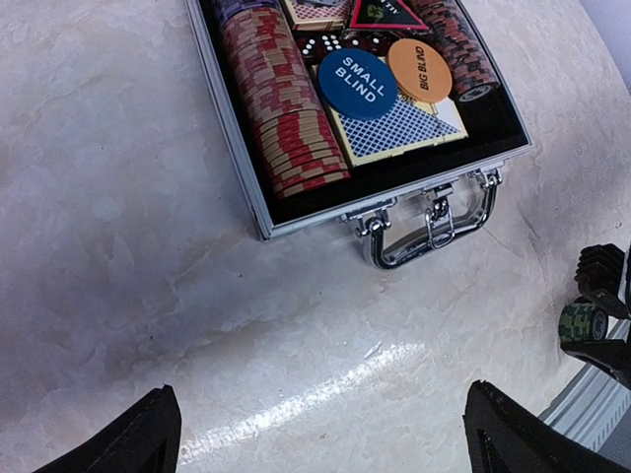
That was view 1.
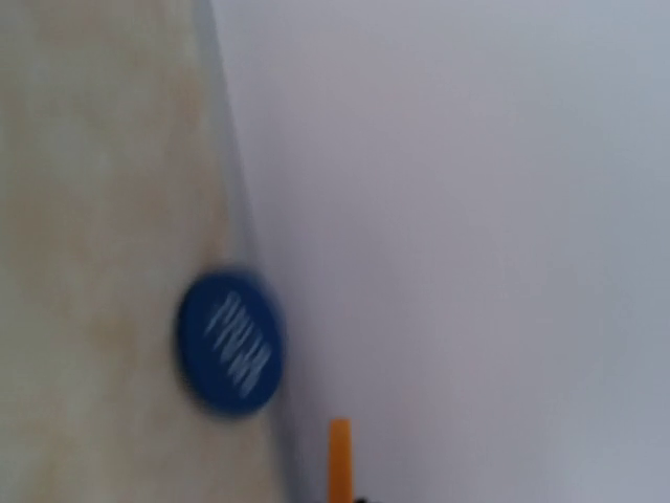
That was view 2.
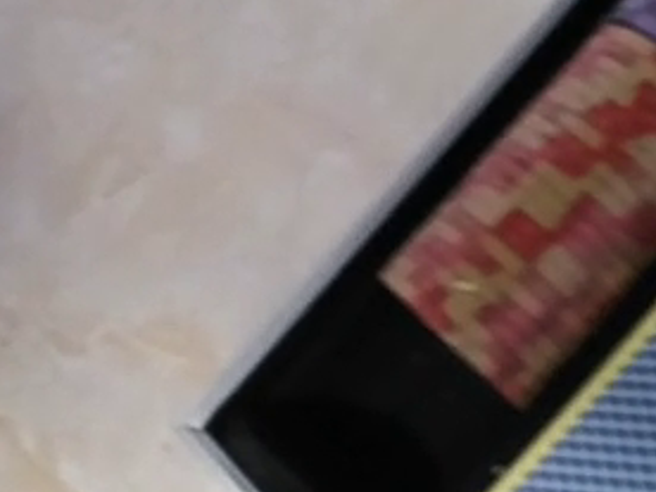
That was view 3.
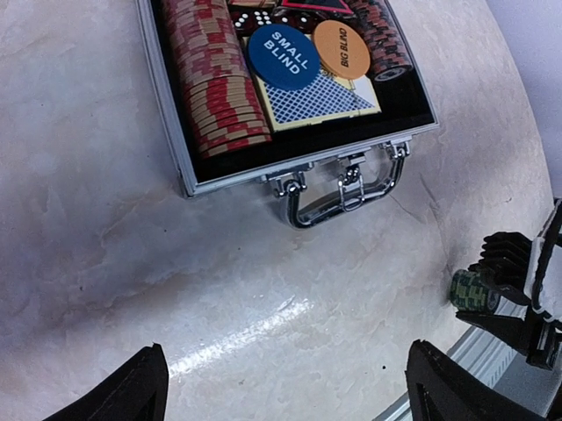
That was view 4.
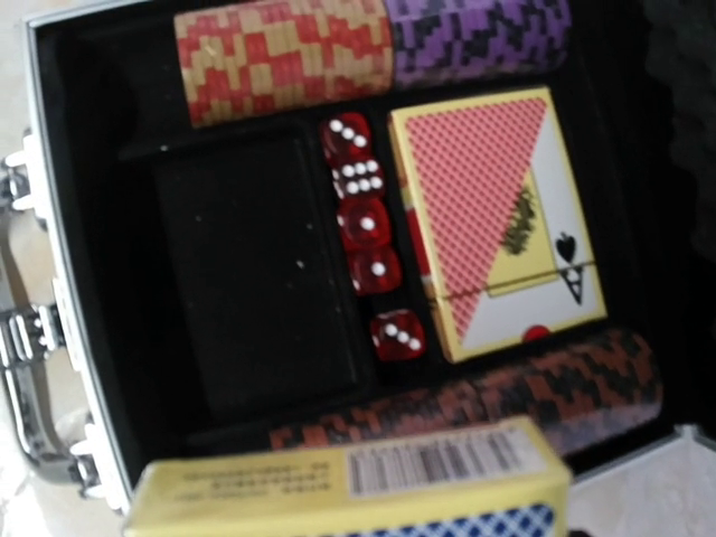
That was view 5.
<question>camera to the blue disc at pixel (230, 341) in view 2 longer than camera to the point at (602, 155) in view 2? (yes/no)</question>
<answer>yes</answer>
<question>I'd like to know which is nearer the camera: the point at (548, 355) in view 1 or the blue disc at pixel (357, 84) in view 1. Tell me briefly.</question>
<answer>Closer: the blue disc at pixel (357, 84) in view 1</answer>
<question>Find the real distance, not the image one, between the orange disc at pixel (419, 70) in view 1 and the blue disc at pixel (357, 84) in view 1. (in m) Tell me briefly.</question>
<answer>Best guess: 0.049m.</answer>
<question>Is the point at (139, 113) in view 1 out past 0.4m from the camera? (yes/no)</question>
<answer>no</answer>
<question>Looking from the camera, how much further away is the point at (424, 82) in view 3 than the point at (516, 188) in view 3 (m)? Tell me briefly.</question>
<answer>Estimated 0.068m.</answer>
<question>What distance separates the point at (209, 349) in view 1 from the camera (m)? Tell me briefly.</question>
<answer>Estimated at 0.174m.</answer>
